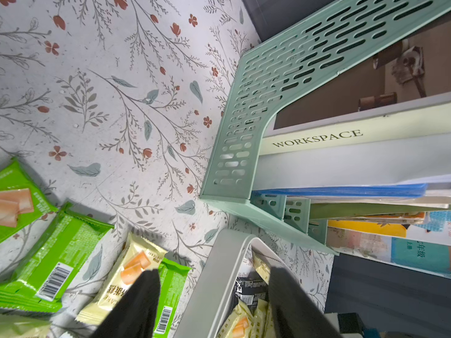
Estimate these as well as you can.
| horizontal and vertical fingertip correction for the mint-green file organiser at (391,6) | 0.179 m right, then 0.125 m up |
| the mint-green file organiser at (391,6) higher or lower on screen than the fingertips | higher |
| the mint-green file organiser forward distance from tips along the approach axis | 0.186 m |
